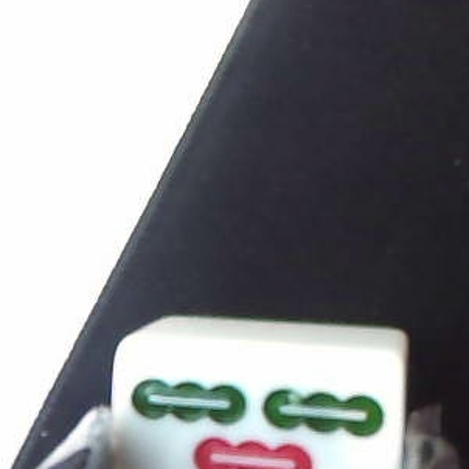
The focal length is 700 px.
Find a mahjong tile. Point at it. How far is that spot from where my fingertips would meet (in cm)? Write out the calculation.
Where the fingertips would meet: pixel (256, 450), depth: about 9.5 cm
Mahjong tile: pixel (258, 429), depth: about 9.4 cm
Ahead = object depth - fingertip depth = 9.4 - 9.5 = -0.1 cm
Right of the fingertips: about 0.0 cm
Down from the fingertips: about -0.3 cm
Straight-line distance = sqrt(ahead^2 + right^2 + down^2) = sqrt((-0.1)^2 + 0.0^2 + (-0.3)^2) = 0.3 cm
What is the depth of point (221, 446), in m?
0.10
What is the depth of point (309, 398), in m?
0.09
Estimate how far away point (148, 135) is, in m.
0.13
